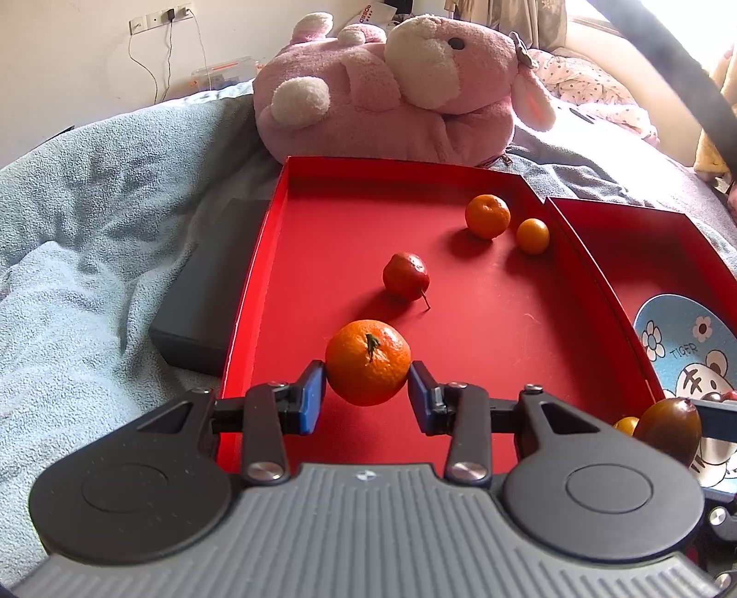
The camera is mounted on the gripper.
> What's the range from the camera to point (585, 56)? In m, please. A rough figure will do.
1.36m
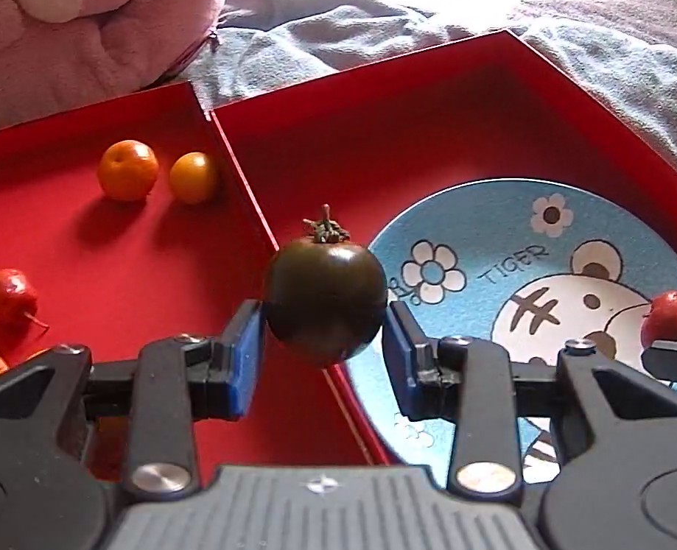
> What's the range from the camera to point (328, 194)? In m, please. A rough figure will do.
0.35m
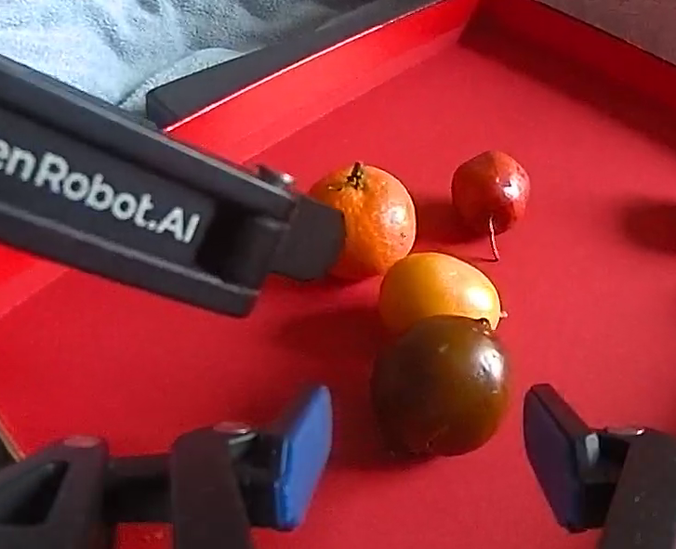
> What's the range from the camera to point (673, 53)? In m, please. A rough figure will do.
0.37m
